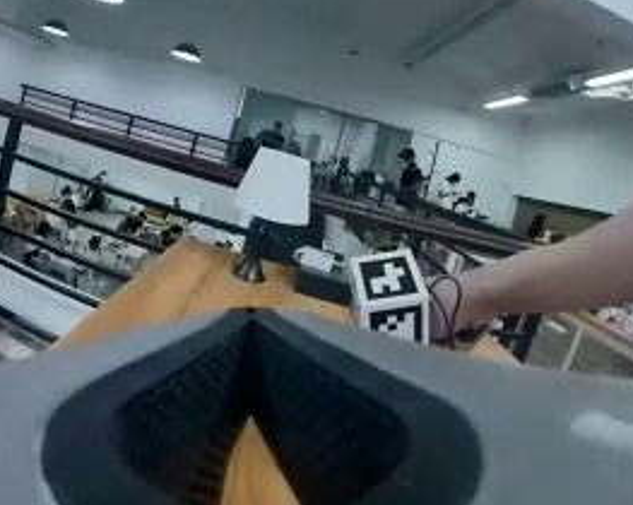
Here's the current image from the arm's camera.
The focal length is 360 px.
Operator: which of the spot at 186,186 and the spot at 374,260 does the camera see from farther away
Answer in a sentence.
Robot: When the spot at 186,186 and the spot at 374,260 are compared by camera distance, the farther is the spot at 186,186.
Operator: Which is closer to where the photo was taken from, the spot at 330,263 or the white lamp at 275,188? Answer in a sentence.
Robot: Between the spot at 330,263 and the white lamp at 275,188, the one more in the foreground is the white lamp at 275,188.
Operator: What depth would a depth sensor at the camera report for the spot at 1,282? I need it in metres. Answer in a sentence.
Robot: The camera is separated from the spot at 1,282 by 1.47 metres.
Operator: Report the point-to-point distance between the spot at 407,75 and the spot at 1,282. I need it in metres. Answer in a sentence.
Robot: The direct distance between the spot at 407,75 and the spot at 1,282 works out to 6.50 metres.
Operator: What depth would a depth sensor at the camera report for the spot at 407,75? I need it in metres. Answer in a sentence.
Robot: By my estimate, the spot at 407,75 is 5.98 metres from the camera.
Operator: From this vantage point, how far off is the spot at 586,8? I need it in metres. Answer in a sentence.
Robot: The spot at 586,8 has a depth from the camera of 1.31 metres.
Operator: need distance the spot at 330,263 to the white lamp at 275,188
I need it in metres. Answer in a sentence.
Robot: The real-world distance between the spot at 330,263 and the white lamp at 275,188 is approximately 0.30 metres.
